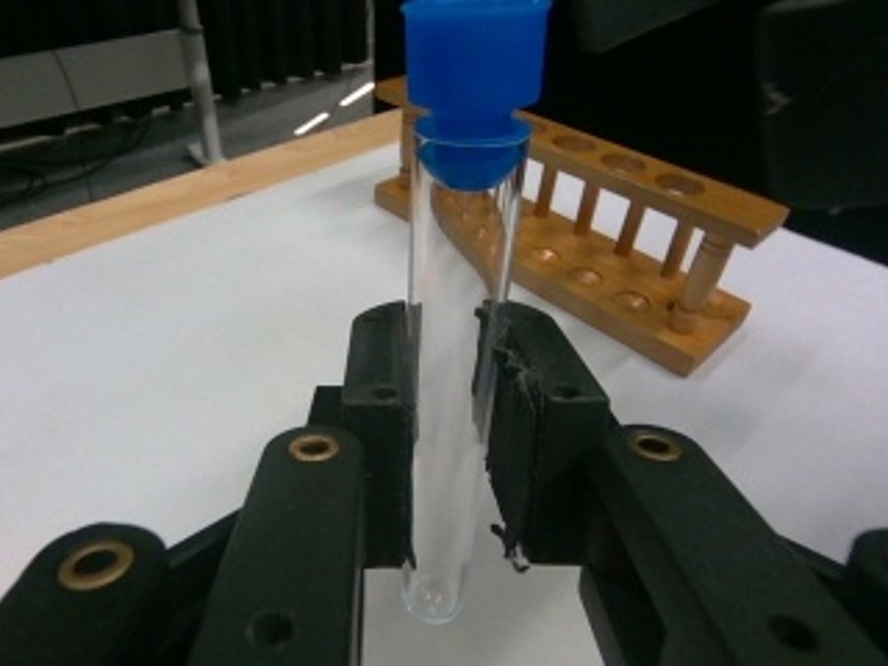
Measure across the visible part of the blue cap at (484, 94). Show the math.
Actual size: about 1.4 cm
Endpoints: (409, 94), (536, 94)
Size in the image = 536 - 409 = 127 px
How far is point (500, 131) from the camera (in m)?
0.065
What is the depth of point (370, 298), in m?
0.350
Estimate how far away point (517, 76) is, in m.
0.061
